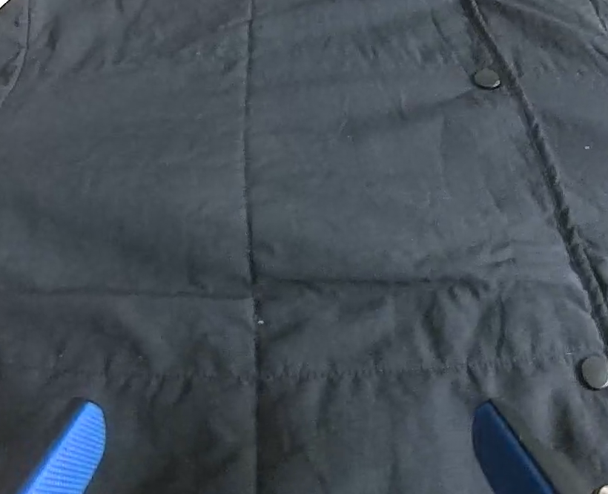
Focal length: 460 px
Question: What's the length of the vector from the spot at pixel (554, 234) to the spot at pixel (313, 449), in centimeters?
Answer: about 13.0 cm

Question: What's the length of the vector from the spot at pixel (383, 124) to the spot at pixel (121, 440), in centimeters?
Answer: about 16.0 cm

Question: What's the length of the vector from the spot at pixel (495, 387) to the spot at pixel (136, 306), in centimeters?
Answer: about 12.2 cm

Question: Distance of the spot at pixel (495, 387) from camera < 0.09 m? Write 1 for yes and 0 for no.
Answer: 0

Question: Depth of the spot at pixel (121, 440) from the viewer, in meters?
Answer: about 0.120 m

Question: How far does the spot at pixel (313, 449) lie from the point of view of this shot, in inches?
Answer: about 4.9 in

